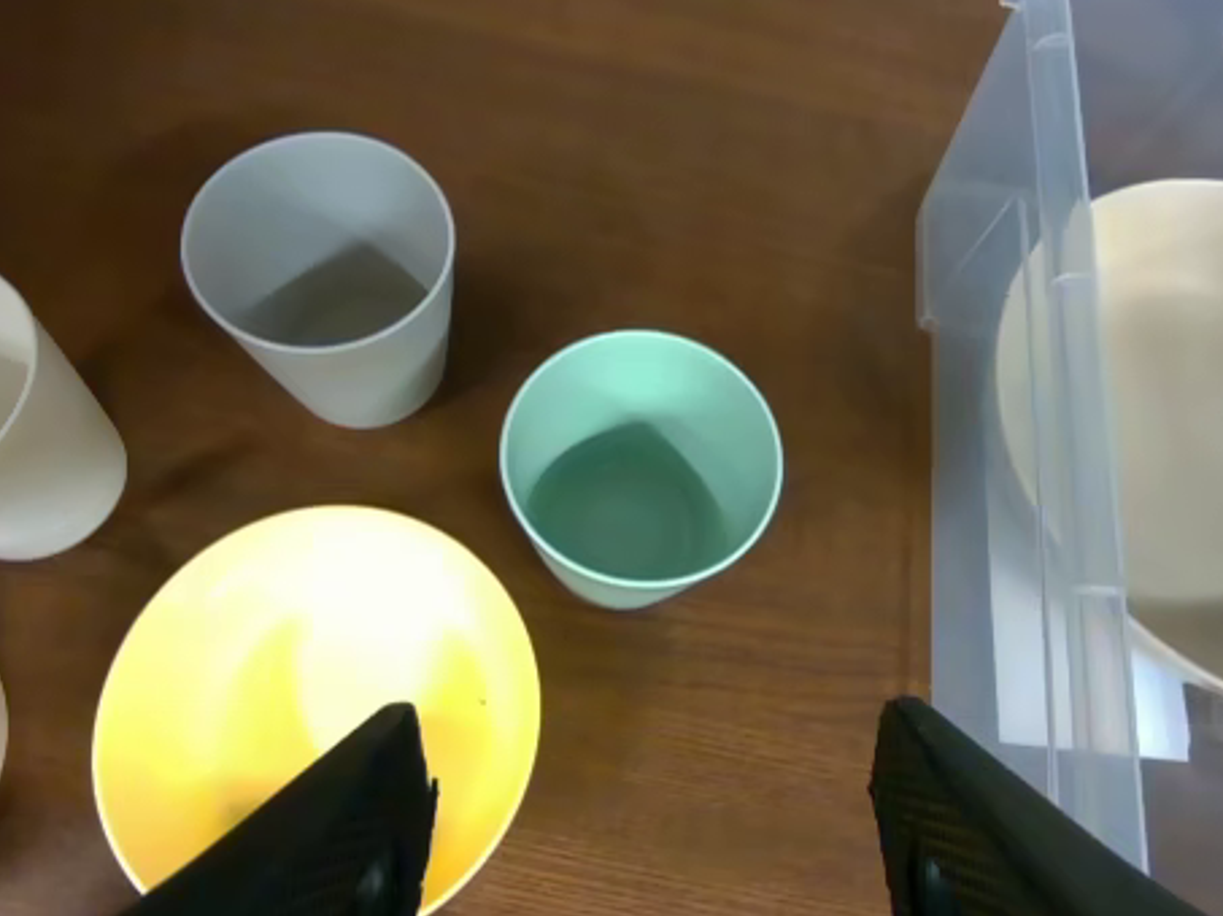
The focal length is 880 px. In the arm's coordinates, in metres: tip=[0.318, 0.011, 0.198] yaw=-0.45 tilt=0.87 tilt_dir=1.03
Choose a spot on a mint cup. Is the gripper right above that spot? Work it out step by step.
Mint cup: at (643, 458)
Going straight down, the gripper lands at: (584, 792)
Offset right in the image ≈ 0.016 m
Offset up in the image ≈ 0.116 m
Image right, in the arm's axes = (cos(yaw), sin(yaw)) = (cos(-0.45), sin(-0.45)) = (0.900, -0.435)
Image up, in the arm's axes = (-sin(yaw), cos(yaw)) = (0.435, 0.900)
Move = offset right * image right + offset up * image up = 0.016 * (0.900, -0.435) + 0.116 * (0.435, 0.900) = (0.065, 0.097) m
Target = tip + move = (0.318, 0.011) + (0.065, 0.097) = (0.383, 0.108) m
Distance to move = sqrt(0.065^2 + 0.097^2) = 0.117 m
Lined up (within 0.02 m)? 0.117 >= 0.02, so no
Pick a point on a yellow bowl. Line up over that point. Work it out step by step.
Yellow bowl: at (338, 614)
Going straight down, the gripper lands at: (584, 792)
Offset right in the image ≈ -0.085 m
Offset up in the image ≈ 0.054 m
Image right, in the arm's axes = (cos(yaw), sin(yaw)) = (cos(-0.45), sin(-0.45)) = (0.900, -0.435)
Image up, in the arm's axes = (-sin(yaw), cos(yaw)) = (0.435, 0.900)
Move = offset right * image right + offset up * image up = -0.085 * (0.900, -0.435) + 0.054 * (0.435, 0.900) = (-0.053, 0.086) m
Target = tip + move = (0.318, 0.011) + (-0.053, 0.086) = (0.265, 0.097) m
Distance to move = sqrt((-0.053)^2 + 0.086^2) = 0.101 m
Lined up before the move (within 0.02 m)? 0.101 >= 0.02, so no
